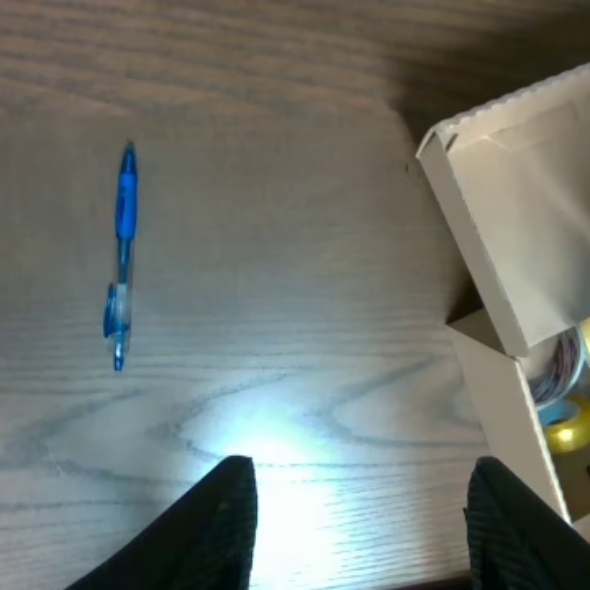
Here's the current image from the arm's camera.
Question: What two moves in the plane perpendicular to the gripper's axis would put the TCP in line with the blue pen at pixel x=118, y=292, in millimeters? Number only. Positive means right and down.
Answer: (-155, 78)

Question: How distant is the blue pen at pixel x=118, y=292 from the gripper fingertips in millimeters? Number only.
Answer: 297

